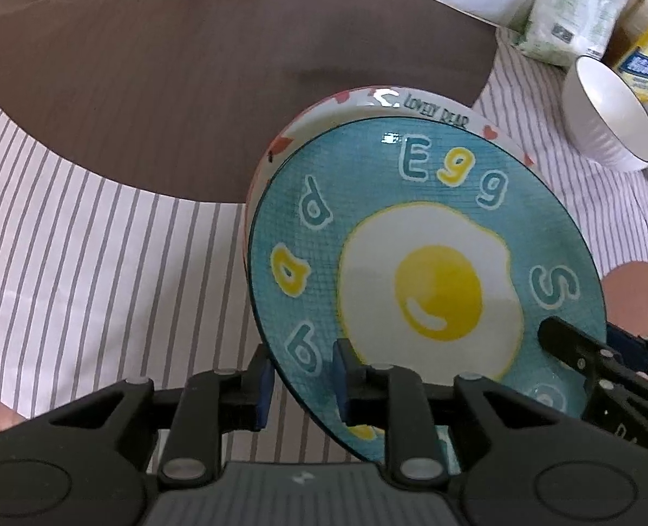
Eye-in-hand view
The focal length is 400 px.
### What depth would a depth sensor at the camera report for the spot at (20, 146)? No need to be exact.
216 mm

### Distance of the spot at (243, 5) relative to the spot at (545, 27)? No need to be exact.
302 mm

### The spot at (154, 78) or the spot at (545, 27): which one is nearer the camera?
the spot at (154, 78)

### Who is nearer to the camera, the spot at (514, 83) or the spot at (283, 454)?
the spot at (283, 454)

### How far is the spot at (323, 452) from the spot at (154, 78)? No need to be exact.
271 mm

